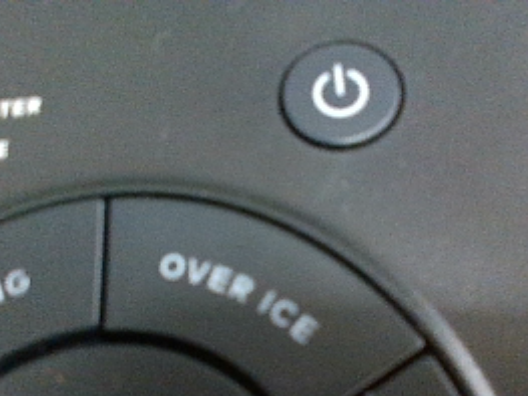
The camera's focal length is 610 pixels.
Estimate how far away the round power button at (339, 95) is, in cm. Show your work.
True span ≈ 1.2 cm
Opposite edges: (282, 95), (400, 95)
Span in pixels = 400 - 282 = 118 px
Distance = focal length · true span / span in pixels = 610 · 1.2 / 118 = 6.2 cm
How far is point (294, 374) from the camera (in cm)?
5.2
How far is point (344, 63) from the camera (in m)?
0.063
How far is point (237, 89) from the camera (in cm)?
6.4
